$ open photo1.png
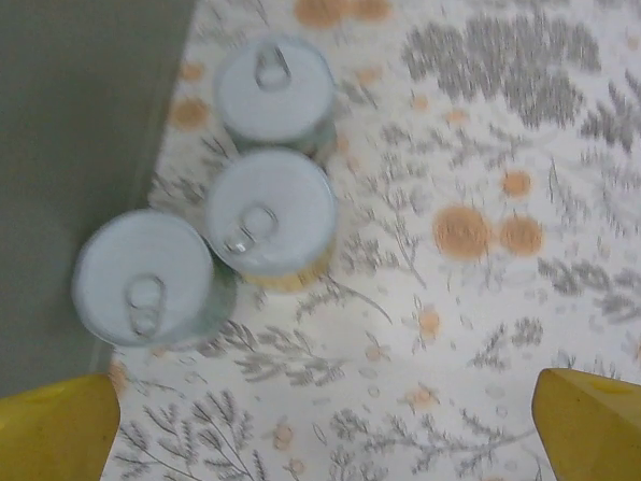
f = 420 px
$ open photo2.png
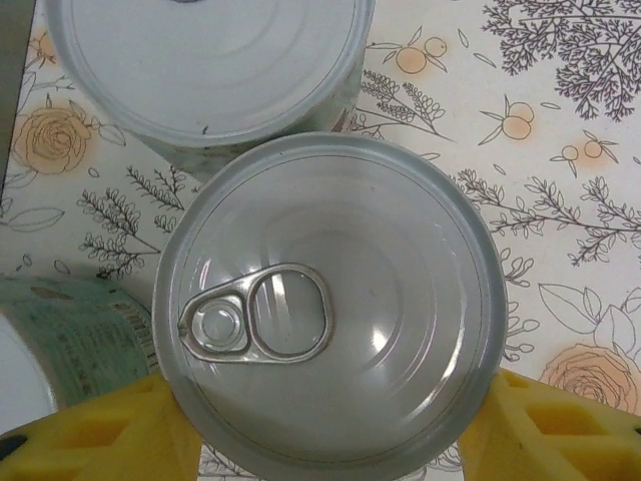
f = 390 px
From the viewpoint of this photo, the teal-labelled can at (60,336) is 92 mm away.
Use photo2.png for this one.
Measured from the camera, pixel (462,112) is 149 mm away.
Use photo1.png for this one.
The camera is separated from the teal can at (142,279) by 224 mm.
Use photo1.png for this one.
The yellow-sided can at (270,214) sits 232 mm from the camera.
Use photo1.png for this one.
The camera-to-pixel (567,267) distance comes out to 282 mm.
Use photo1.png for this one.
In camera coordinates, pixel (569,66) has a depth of 324 mm.
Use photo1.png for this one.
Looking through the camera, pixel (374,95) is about 322 mm away.
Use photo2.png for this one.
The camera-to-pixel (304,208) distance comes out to 87 mm.
